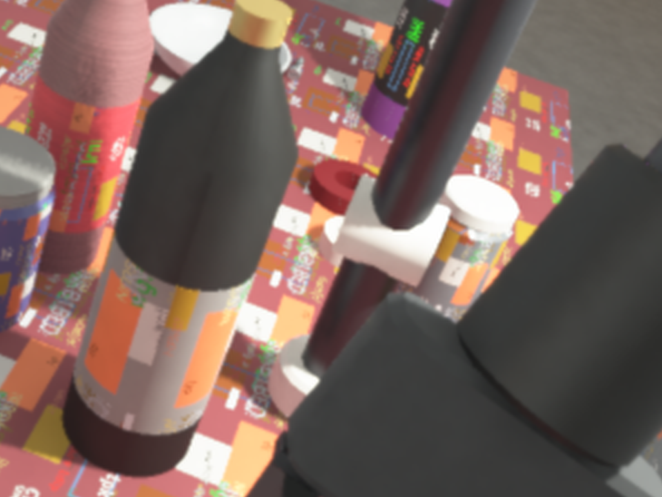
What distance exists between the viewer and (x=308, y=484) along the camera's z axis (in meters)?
0.358

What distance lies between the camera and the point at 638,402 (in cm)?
32.5

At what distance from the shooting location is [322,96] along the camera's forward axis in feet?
4.052

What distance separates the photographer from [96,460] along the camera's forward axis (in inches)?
28.06

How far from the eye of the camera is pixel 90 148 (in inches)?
31.05

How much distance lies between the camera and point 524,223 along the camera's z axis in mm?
1153

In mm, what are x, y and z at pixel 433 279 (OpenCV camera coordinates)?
(79, 24, 925)

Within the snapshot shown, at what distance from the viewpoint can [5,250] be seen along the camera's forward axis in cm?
72.5

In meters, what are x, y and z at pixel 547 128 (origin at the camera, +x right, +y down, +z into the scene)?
(0.244, -0.139, 1.354)

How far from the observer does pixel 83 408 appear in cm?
70.3

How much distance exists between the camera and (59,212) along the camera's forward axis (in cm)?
81.6
